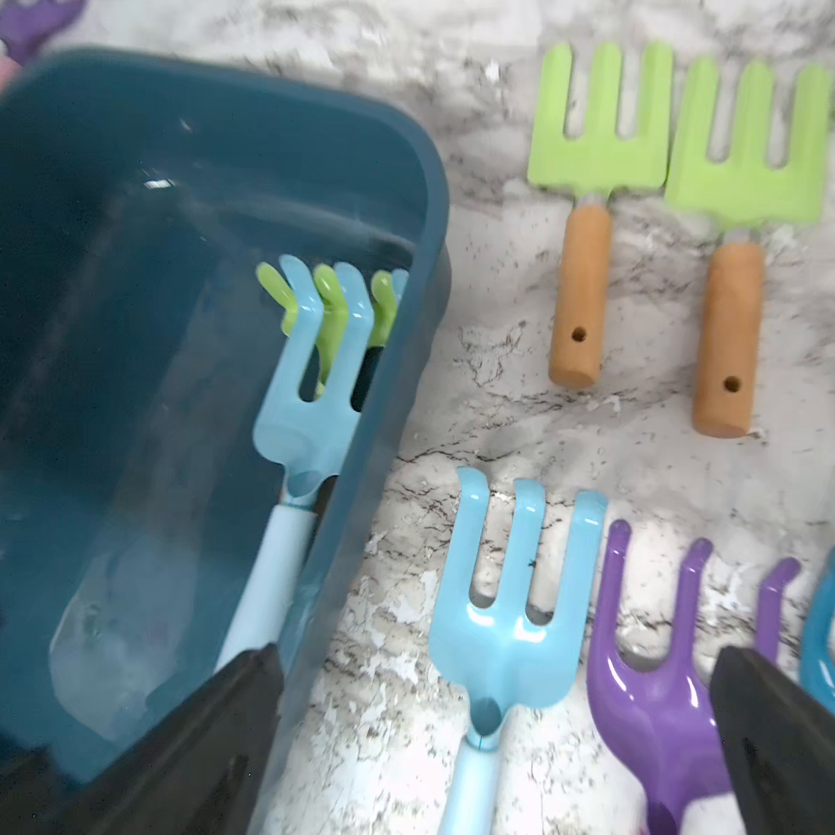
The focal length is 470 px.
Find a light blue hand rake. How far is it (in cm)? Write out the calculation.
Pixel: (510, 659)
Endpoints: (430, 646), (575, 672)
Apparent size = √((575 - 430)² + (672 - 646)²) = 147 px
Real size ≈ 6.2 cm
Distance from the camera = focal length · real size / apparent size = 470 · 6.2 / 147 = 19.8 cm
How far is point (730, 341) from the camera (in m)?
0.19
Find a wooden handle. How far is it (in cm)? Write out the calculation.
Pixel: (584, 271)
Endpoints: (572, 388), (591, 203)
Apparent size = √((591 - 572)² + (388 - 203)²) = 186 px
Real size ≈ 8.4 cm
Distance from the camera = focal length · real size / apparent size = 470 · 8.4 / 186 = 21.2 cm
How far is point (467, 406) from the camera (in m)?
0.23
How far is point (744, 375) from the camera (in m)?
0.19
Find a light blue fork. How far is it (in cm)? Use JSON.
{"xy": [301, 433], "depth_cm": 20.6}
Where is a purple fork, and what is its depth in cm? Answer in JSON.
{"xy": [654, 720], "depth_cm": 18.4}
